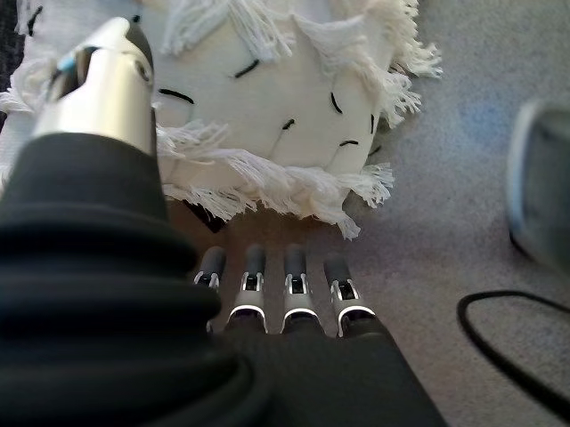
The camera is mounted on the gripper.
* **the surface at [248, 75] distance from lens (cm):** 21.6
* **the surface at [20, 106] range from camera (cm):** 21.1
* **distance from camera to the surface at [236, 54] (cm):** 20.6
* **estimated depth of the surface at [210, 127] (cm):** 21.9
